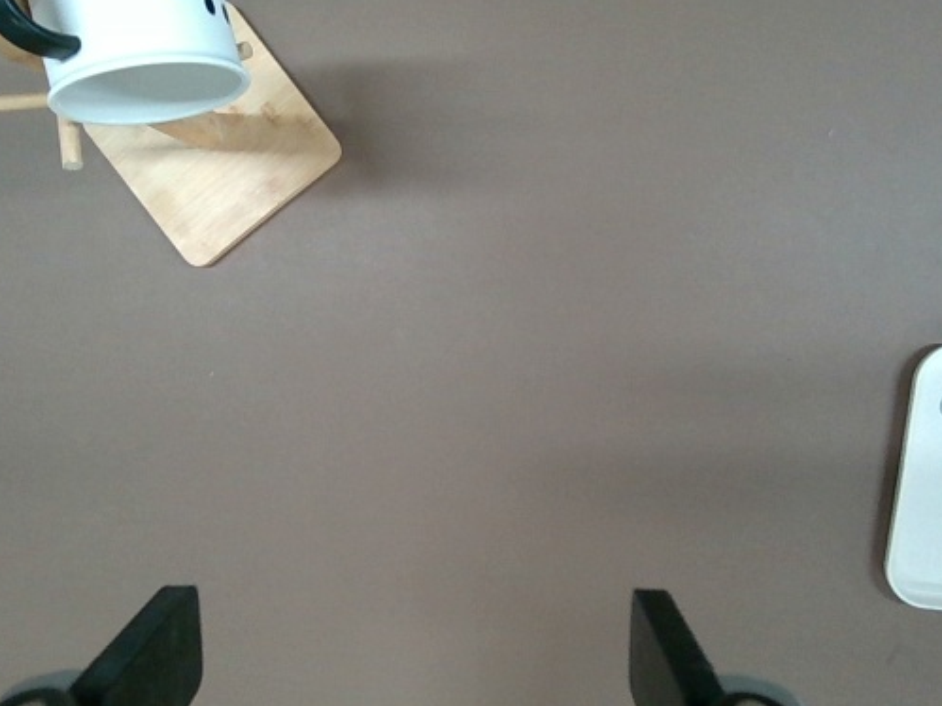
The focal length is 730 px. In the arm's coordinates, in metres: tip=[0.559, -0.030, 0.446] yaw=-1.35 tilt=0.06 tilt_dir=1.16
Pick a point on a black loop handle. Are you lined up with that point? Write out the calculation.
Black loop handle: pixel (16, 27)
Spot straight below the gripper: (477, 397)
Error right in the image: about -0.171 m
Error up in the image: about 0.189 m
Image right, in the arm's axes = (cos(yaw), sin(yaw)) = (cos(-1.35), sin(-1.35)) = (0.219, -0.976)
Image up, in the arm's axes = (-sin(yaw), cos(yaw)) = (0.976, 0.219)
Move = error right * image right + error up * image up = -0.171 * (0.219, -0.976) + 0.189 * (0.976, 0.219) = (0.147, 0.208) m
Target = tip + move = (0.559, -0.030) + (0.147, 0.208) = (0.706, 0.178) m
Distance to move = sqrt(0.147^2 + 0.208^2) = 0.255 m
Lined up (within 0.02 m)? 0.255 >= 0.02, so no
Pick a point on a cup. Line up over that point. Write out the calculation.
Cup: pixel (129, 31)
Spot straight below the gripper: (477, 397)
Error right in the image: about -0.134 m
Error up in the image: about 0.193 m
Image right, in the arm's axes = (cos(yaw), sin(yaw)) = (cos(-1.35), sin(-1.35)) = (0.219, -0.976)
Image up, in the arm's axes = (-sin(yaw), cos(yaw)) = (0.976, 0.219)
Move = error right * image right + error up * image up = -0.134 * (0.219, -0.976) + 0.193 * (0.976, 0.219) = (0.159, 0.173) m
Target = tip + move = (0.559, -0.030) + (0.159, 0.173) = (0.718, 0.143) m
Distance to move = sqrt(0.159^2 + 0.173^2) = 0.235 m
Lined up to begin with (within 0.02 m)? 0.235 >= 0.02, so no
